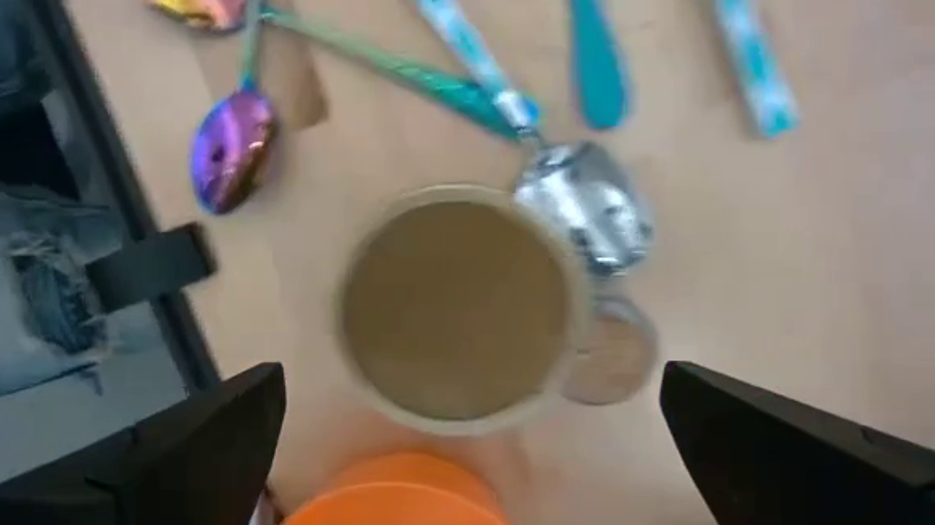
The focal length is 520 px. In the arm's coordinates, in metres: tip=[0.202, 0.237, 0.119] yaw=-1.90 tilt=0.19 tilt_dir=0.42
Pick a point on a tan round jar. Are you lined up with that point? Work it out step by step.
Tan round jar: at (460, 306)
Going straight down, the gripper lands at: (473, 366)
Error right in the image ≈ -0.004 m
Error up in the image ≈ 0.014 m
Image right, in the arm's axes = (cos(yaw), sin(yaw)) = (cos(-1.90), sin(-1.90)) = (-0.323, -0.946)
Image up, in the arm's axes = (-sin(yaw), cos(yaw)) = (0.946, -0.323)
Move = error right × image right + error up × image up = -0.004 × (-0.323, -0.946) + 0.014 × (0.946, -0.323) = (0.015, -0.001) m
New position = tip + move = (0.202, 0.237) + (0.015, -0.001) = (0.217, 0.236) m
Distance to move = √(0.015² + (-0.001)²) = 0.015 m
Lined up (within 0.02 m)? 0.015 < 0.02, so yes
